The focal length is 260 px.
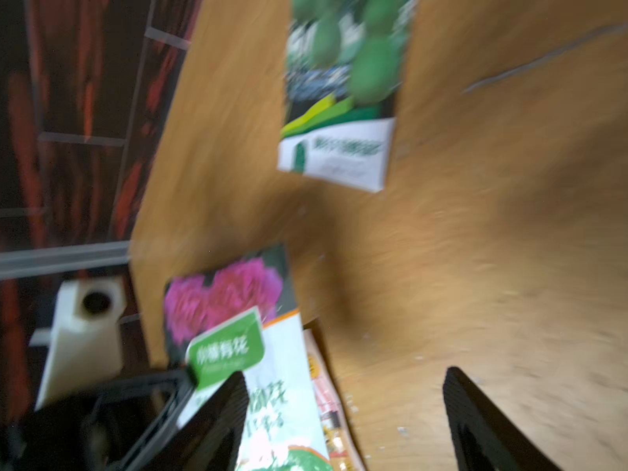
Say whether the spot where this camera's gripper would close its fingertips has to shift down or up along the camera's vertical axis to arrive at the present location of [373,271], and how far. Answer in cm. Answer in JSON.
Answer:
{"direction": "up", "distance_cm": 2.5}

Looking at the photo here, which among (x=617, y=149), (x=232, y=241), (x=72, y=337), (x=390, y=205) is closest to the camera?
(x=617, y=149)

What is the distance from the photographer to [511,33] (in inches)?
4.76

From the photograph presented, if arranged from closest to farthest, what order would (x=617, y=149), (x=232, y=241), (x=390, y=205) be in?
(x=617, y=149) < (x=390, y=205) < (x=232, y=241)

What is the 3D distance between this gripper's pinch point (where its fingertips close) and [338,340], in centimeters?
13.8

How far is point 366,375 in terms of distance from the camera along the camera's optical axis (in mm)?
209

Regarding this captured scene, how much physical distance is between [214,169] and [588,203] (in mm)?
379

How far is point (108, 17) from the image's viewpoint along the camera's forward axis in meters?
0.368

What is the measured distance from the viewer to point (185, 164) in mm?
457

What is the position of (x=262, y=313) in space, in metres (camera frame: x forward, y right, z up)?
(0.157, -0.029, -0.042)

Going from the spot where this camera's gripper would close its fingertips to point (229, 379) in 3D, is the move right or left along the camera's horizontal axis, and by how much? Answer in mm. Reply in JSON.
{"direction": "left", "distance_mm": 39}

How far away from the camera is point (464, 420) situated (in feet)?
0.251

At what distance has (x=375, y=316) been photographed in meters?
0.198

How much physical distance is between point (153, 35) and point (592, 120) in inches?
20.21

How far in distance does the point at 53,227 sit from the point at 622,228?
0.961 metres

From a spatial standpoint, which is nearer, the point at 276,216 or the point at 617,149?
the point at 617,149

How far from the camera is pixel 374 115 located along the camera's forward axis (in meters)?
0.181

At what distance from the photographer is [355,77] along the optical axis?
191mm

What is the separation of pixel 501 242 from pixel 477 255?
0.045 feet

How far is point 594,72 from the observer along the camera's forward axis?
101 millimetres

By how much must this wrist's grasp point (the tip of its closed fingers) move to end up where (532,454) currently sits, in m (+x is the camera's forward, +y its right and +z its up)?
(-0.040, 0.040, 0.004)

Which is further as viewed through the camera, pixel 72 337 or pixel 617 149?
pixel 72 337

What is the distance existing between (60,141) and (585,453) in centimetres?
72.9

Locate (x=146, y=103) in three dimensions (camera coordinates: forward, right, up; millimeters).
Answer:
(492, -291, 218)

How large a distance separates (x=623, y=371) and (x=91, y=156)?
29.24 inches

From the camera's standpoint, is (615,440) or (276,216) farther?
(276,216)

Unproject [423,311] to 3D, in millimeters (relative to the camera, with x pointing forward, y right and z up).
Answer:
(168, 73, -46)
